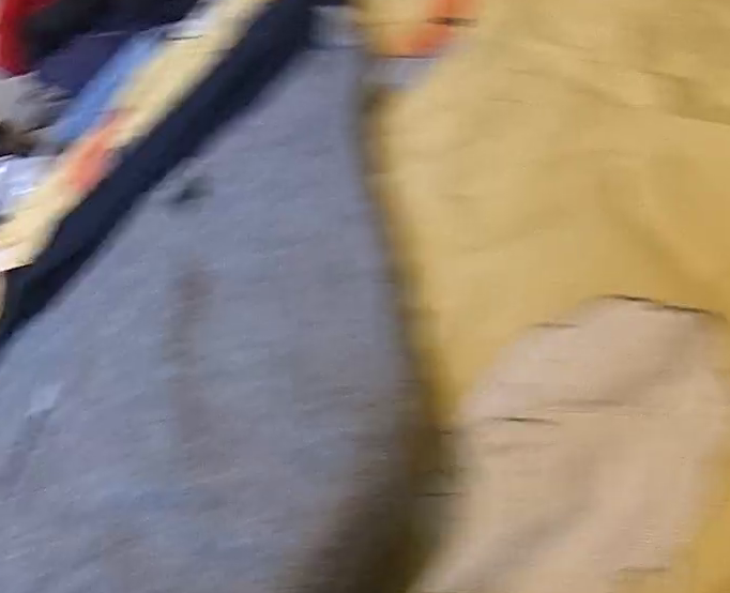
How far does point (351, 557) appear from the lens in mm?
157

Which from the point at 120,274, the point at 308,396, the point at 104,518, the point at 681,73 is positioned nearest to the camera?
the point at 681,73

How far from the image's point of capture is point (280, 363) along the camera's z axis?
0.768 ft

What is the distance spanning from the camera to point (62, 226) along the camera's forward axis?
1.862 feet

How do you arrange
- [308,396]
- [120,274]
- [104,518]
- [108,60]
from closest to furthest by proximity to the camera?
[308,396]
[104,518]
[120,274]
[108,60]

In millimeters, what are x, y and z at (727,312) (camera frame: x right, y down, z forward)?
(66, 0, 135)

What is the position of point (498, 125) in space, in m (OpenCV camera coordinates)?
(0.040, -0.051, 0.229)

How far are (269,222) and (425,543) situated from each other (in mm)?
178

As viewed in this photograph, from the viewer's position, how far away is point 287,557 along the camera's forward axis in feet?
0.561

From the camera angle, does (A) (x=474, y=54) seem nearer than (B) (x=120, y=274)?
Yes

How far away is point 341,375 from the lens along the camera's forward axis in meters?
0.207

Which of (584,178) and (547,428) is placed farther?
(584,178)

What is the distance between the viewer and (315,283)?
9.76 inches

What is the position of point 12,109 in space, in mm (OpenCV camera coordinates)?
(-1292, -755, 2765)

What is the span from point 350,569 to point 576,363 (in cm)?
6.2

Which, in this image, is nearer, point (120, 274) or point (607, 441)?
point (607, 441)

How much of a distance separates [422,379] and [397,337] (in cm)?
1.6

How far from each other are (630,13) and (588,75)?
26 millimetres

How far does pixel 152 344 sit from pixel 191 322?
0.098ft

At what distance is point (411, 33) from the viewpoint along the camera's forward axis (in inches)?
12.70

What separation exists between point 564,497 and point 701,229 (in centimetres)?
6.0

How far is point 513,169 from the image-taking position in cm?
21.0

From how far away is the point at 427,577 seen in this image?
149 millimetres
